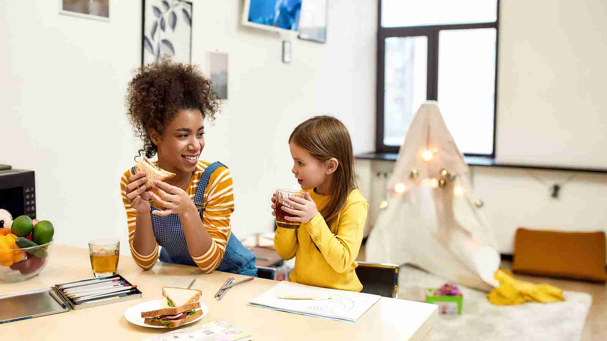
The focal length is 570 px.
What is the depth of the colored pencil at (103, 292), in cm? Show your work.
Opposite edges: (66, 295), (133, 287)
Physical size across the view ≈ 16.5 cm
Size in pixels = √((133 − 66)² + (295 − 287)²) = 67 px
Depth = focal length × physical size ÷ size in pixels = 570 × 16.5 ÷ 67 = 140.4 cm
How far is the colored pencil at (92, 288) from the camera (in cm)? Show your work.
Opposite edges: (63, 291), (127, 283)
Physical size across the view ≈ 15.9 cm
Size in pixels = √((127 − 63)² + (291 − 283)²) = 64 px
Depth = focal length × physical size ÷ size in pixels = 570 × 15.9 ÷ 64 = 141.6 cm
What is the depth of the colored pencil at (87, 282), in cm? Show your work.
Opposite edges: (55, 287), (120, 277)
Physical size across the view ≈ 16.9 cm
Size in pixels = √((120 − 55)² + (287 − 277)²) = 66 px
Depth = focal length × physical size ÷ size in pixels = 570 × 16.9 ÷ 66 = 146.0 cm
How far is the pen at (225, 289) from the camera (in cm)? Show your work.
Opposite edges: (233, 277), (216, 299)
Physical size across the view ≈ 7.1 cm
Size in pixels = √((233 − 216)² + (299 − 277)²) = 28 px
Depth = focal length × physical size ÷ size in pixels = 570 × 7.1 ÷ 28 = 144.5 cm
